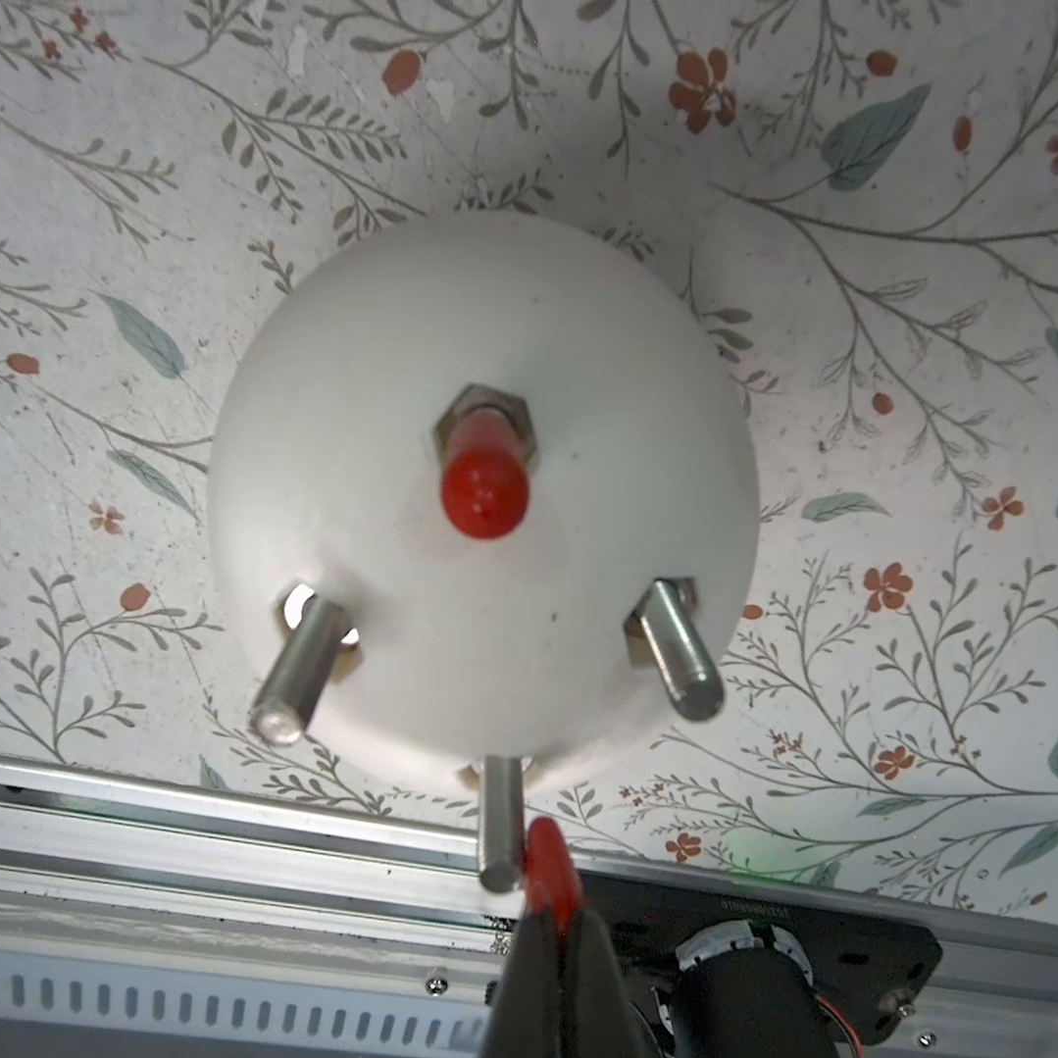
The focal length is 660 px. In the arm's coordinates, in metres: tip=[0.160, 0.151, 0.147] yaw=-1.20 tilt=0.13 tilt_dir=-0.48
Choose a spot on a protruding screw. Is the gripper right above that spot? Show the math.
Protruding screw: at (286, 721)
Where the gripper would land: (534, 573)
Gap right in the picture: about -0.037 m
Gap up in the picture: about 0.036 m (measured parallel to the ground, though from here the point appears below the landing spot)
Picture right, in the arm's axes = (cos(yaw), sin(yaw)) = (cos(-1.20), sin(-1.20)) = (0.362, -0.932)
Picture up, in the arm's axes = (-sin(yaw), cos(yaw)) = (0.932, 0.362)
Move = gap right * picture right + gap up * picture up = -0.037 * (0.362, -0.932) + 0.036 * (0.932, 0.362) = (0.020, 0.048) m
Target = tip + move = (0.160, 0.151) + (0.020, 0.048) = (0.180, 0.199) m
Distance to move = sqrt(0.020^2 + 0.048^2) = 0.052 m
Lined up (within 0.02 m)? 0.052 >= 0.02, so no
